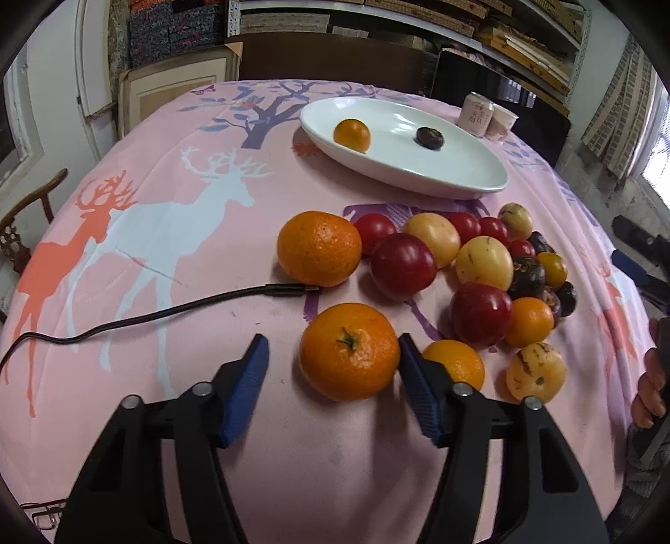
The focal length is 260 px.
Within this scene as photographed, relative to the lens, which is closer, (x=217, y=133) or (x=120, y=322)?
(x=120, y=322)

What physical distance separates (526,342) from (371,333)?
0.11 metres

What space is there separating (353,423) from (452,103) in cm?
301.4

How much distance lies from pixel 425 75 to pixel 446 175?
3.487 ft

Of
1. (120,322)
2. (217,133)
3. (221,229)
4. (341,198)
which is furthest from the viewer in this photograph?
(217,133)

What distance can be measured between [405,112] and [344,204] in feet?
0.84

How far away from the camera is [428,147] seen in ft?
0.96

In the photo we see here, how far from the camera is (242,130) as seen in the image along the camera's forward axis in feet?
0.91

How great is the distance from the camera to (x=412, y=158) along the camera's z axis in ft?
0.87

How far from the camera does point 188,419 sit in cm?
6.0

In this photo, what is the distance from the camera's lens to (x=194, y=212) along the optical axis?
0.575 ft

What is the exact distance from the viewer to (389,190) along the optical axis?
8.92 inches

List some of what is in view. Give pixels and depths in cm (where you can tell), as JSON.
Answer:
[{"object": "small orange fruit", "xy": [351, 135], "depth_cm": 22.4}, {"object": "dark fruit", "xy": [430, 136], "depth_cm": 28.1}, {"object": "black cable plug", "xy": [289, 289]}, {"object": "white oval plate", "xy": [460, 176], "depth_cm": 26.1}, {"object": "pink deer-print bench", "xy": [176, 234], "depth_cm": 16.0}]

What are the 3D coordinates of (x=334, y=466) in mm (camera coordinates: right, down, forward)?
(1, 88, 95)

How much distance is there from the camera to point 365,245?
161mm

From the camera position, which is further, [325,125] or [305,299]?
[325,125]

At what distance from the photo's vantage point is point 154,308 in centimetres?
12.5

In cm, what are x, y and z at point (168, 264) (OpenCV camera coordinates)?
(-10.6, -0.7, 14.5)
